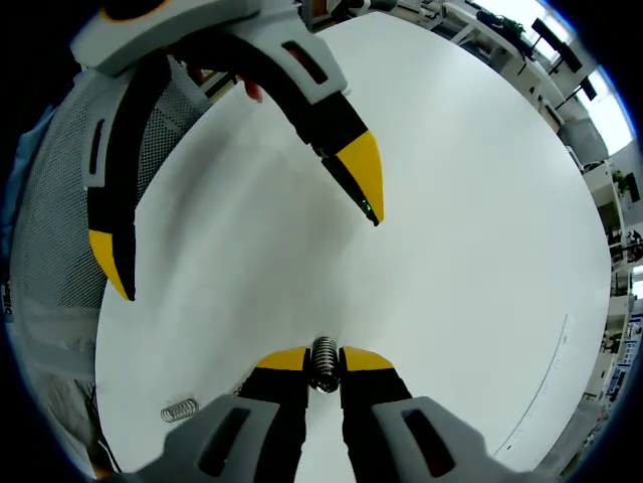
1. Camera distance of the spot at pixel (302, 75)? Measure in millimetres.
I'd estimate 67 millimetres.
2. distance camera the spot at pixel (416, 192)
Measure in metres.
0.164 metres from the camera.
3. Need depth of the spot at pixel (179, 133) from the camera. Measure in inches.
About 7.1 inches.
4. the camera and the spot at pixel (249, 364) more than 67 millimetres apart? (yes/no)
Yes
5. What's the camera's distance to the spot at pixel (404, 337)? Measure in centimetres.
Its depth is about 14.6 centimetres.
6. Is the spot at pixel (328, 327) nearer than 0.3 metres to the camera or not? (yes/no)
Yes
